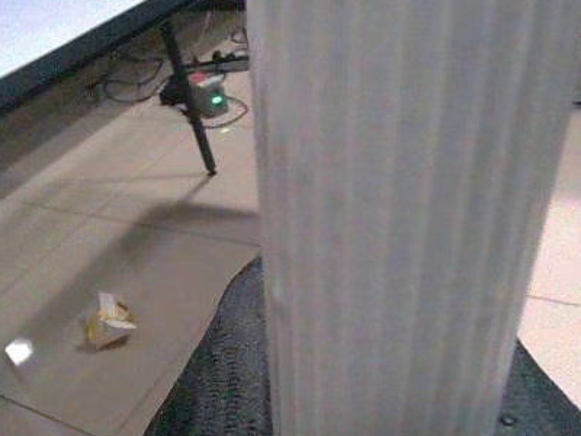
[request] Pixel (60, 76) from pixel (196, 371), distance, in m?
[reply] around 0.519 metres
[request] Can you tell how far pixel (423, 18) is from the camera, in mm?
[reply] around 45 millimetres
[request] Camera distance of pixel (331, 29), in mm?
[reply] around 46 millimetres
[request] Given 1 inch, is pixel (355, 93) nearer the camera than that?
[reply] no
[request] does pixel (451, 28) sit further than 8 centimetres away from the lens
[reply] no
